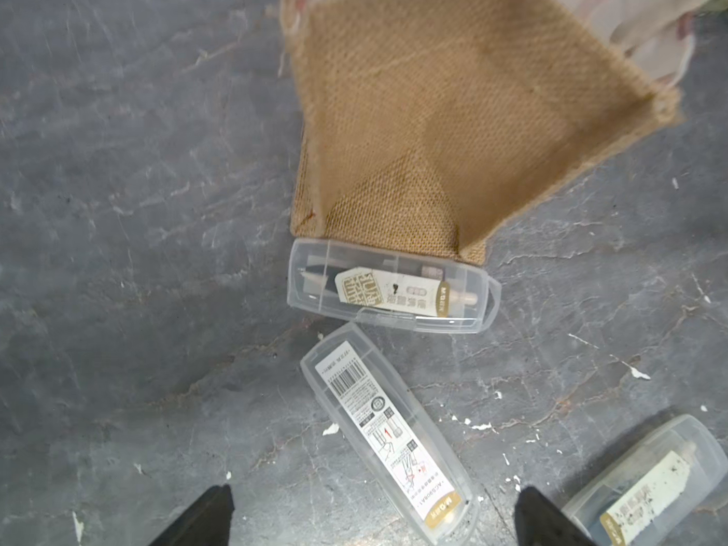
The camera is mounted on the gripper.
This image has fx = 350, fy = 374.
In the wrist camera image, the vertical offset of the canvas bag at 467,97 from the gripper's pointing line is nine centimetres up.
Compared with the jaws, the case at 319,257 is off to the left.
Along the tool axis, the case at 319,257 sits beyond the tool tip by fourteen centimetres.
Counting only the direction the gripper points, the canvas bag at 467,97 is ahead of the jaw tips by ten centimetres.
